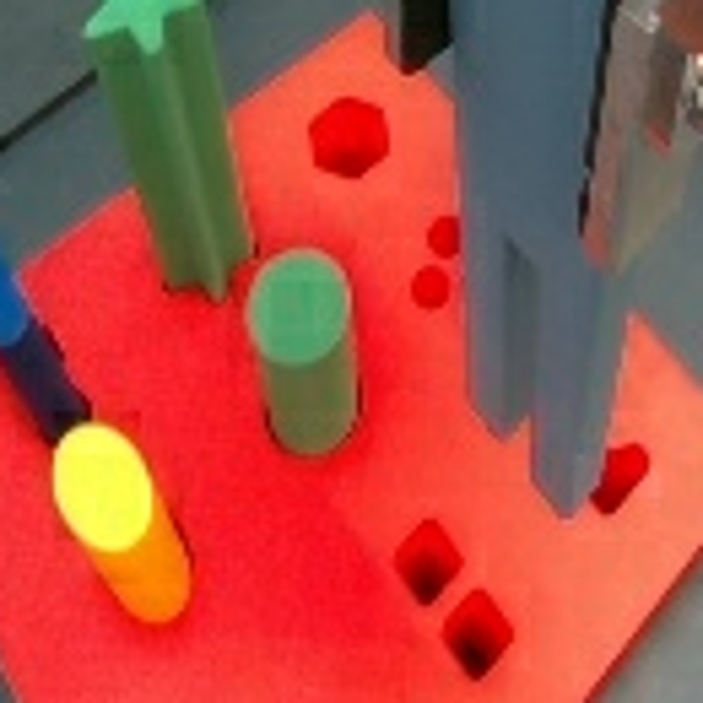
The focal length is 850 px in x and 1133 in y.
Give me the range from the camera to the spot at pixel column 473, row 500.
1) 64.4 cm 2) 29.9 cm
Answer: 2)
Estimate the true distance between the spot at pixel column 635, row 494 and the spot at pixel column 435, row 246.
1) 6.6 cm 2) 11.3 cm
Answer: 2)
How far off is the spot at pixel column 435, row 246 from whoever took this picture?
1) 71.2 cm 2) 35.1 cm
Answer: 2)
From where the camera stands, is the spot at pixel column 483, row 105 or the spot at pixel column 635, row 494 closer?
1) the spot at pixel column 635, row 494 2) the spot at pixel column 483, row 105
Answer: 2)
How far apart, point to point, are the spot at pixel column 191, row 159 and the spot at pixel column 386, row 397?
1) 5.2 cm 2) 2.9 cm 3) 1.6 cm 4) 9.4 cm
Answer: 4)
distance camera the spot at pixel column 386, row 397
1) 61.5 cm 2) 31.6 cm 3) 119.8 cm 4) 233.0 cm
Answer: 2)
Would you say the spot at pixel column 424, row 597 sits under 50 cm away from the camera?
1) No 2) Yes
Answer: 2)
Work out how far the spot at pixel column 191, row 159 is from the camera's viewpoint.
1) 28.7 cm 2) 67.2 cm 3) 102.8 cm 4) 43.9 cm
Answer: 1)
